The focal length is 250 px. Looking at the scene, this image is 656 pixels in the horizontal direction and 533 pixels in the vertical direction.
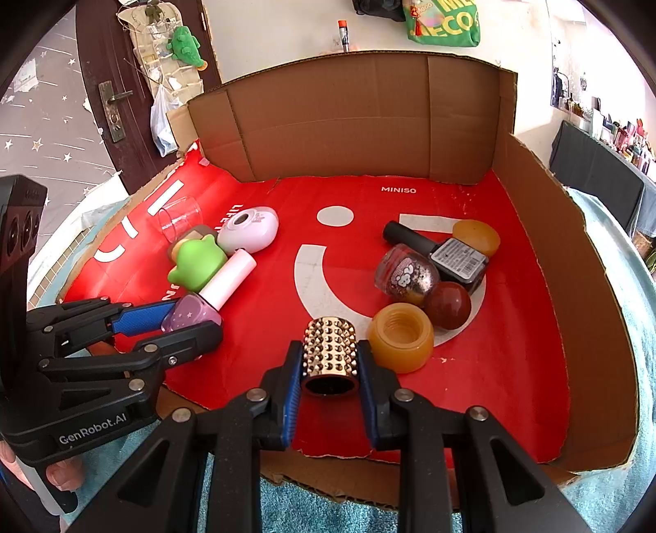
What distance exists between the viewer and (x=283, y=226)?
215 millimetres

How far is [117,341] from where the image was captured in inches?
5.50

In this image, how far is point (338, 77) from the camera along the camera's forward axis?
0.176 m

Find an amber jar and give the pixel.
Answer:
(401,336)

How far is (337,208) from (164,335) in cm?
17.7

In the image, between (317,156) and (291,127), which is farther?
(317,156)

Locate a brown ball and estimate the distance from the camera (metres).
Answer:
(447,305), 0.118 metres

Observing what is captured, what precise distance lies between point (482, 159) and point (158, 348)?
0.298 metres

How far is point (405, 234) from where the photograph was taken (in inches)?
6.45

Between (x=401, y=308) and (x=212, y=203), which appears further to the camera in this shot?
(x=212, y=203)

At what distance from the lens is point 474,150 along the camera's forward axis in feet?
0.627

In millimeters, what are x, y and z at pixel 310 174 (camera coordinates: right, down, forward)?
(-22, -128, 271)

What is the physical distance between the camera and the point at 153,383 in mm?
79

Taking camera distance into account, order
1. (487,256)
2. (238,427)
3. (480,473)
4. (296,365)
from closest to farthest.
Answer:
(480,473), (238,427), (296,365), (487,256)

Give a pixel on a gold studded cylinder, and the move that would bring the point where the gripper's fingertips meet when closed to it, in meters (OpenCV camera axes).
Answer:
[329,351], offset (-0.001, -0.009, -0.026)

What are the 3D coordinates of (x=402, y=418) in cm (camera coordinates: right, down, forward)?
(2.4, 4.4, 7.1)

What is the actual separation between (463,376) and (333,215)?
0.543 feet

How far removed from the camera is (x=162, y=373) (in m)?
0.091

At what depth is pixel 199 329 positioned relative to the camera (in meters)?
0.124

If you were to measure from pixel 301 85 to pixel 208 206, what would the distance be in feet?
0.556
